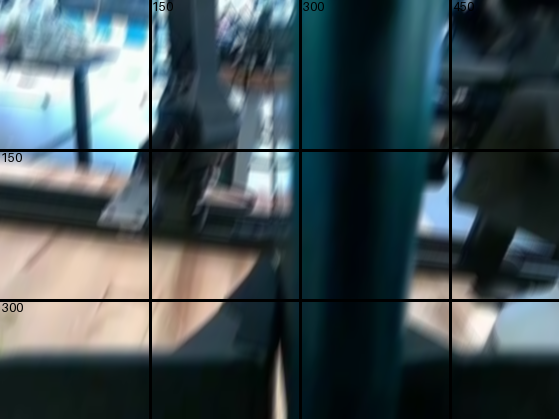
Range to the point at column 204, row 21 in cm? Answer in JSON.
{"estimate_cm": 36.1}
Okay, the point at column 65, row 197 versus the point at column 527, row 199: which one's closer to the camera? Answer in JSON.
{"estimate": "point at column 527, row 199"}
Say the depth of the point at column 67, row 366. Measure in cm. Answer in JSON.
{"estimate_cm": 3.4}
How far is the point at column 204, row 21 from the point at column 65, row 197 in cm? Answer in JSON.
{"estimate_cm": 27.5}
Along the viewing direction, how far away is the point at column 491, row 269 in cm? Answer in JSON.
{"estimate_cm": 45.6}
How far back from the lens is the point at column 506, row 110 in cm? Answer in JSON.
{"estimate_cm": 15.9}
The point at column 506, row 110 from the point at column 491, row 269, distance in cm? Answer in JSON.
{"estimate_cm": 35.4}
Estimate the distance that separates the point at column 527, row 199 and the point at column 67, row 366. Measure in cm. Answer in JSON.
{"estimate_cm": 17.6}
